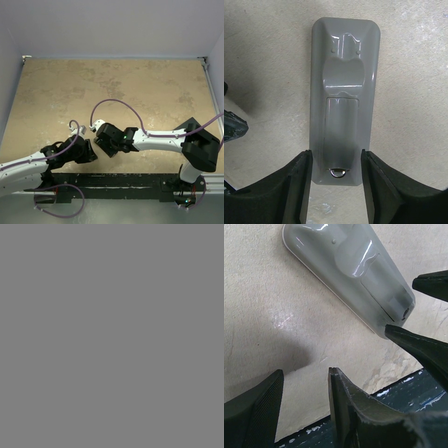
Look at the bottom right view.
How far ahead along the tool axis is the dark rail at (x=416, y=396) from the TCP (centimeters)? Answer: 4.2
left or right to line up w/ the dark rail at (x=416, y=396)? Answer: right
